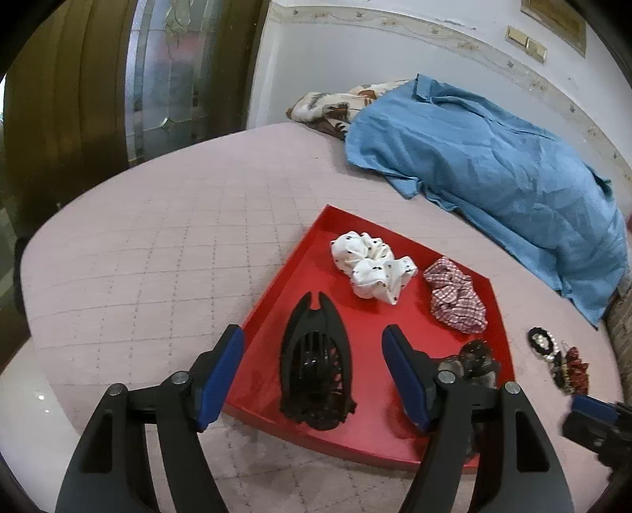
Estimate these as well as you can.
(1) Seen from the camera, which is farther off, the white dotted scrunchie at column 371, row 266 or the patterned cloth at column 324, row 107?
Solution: patterned cloth
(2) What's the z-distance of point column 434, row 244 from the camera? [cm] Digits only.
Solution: 35.1
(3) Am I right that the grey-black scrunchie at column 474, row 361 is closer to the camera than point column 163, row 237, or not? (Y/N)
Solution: Y
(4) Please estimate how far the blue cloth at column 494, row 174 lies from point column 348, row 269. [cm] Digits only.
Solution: 48.1
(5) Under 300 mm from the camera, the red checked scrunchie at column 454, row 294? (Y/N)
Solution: Y
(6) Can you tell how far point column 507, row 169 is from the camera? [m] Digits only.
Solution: 0.409
